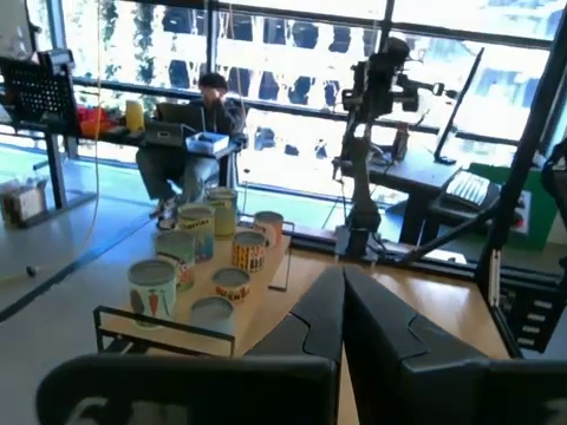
How far does the can at (151, 275) extend at its longest? Tell me briefly.
=> The longest visible dimension of the can at (151, 275) is 3 inches.
So how far away from us is the can at (151, 275) in this picture? Tell me briefly.
=> The distance between the lens and the can at (151, 275) is 21 inches.
